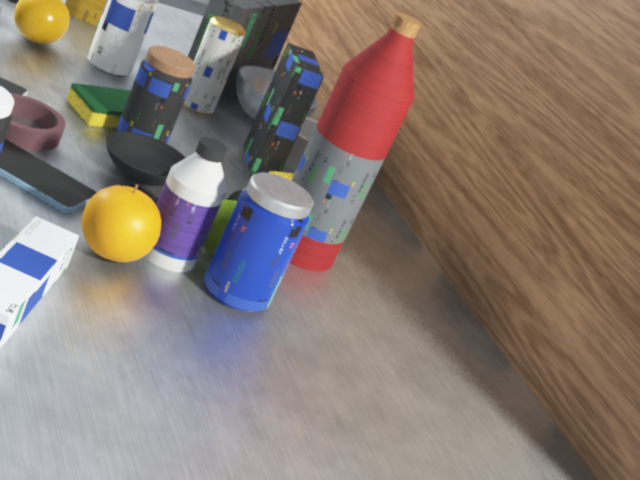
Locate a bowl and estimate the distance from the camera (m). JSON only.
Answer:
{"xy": [142, 157], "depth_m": 1.401}

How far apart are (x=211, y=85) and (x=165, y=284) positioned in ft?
1.66

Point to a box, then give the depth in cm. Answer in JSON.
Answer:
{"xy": [283, 110], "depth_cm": 147.1}

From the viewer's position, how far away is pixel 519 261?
1366mm

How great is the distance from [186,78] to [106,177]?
0.17 m

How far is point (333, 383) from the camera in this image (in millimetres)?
1141

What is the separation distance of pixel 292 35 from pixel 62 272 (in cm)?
101.4

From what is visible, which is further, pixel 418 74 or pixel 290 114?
pixel 418 74

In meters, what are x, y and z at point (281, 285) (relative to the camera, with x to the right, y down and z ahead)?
(-0.043, 0.051, 1.276)

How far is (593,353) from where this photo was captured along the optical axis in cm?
123.1

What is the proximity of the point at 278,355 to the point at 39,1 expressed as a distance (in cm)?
70.1

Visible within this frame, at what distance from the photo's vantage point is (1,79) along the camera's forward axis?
142.3 cm

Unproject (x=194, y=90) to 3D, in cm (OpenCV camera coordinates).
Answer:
(-17.8, -21.2, 160.6)

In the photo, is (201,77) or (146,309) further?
(201,77)

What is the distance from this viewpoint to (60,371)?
972 mm

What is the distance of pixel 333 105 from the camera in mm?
1271

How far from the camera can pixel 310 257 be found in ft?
4.36

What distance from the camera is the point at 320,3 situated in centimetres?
194.6
